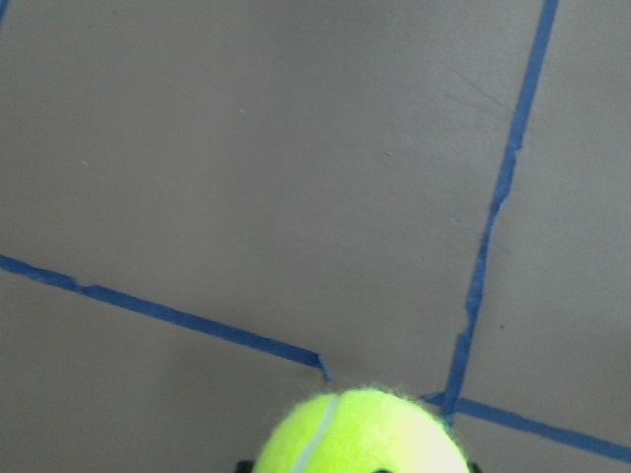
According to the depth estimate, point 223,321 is 12.5 inches from the camera.
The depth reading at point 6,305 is 12.9 inches.
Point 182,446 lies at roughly 12.2 inches from the camera.
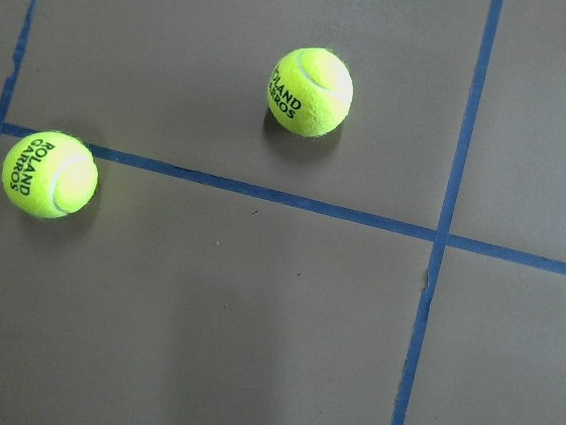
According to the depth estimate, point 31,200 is 14.0 inches from the camera.
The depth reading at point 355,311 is 15.5 inches.
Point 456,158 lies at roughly 15.6 inches from the camera.
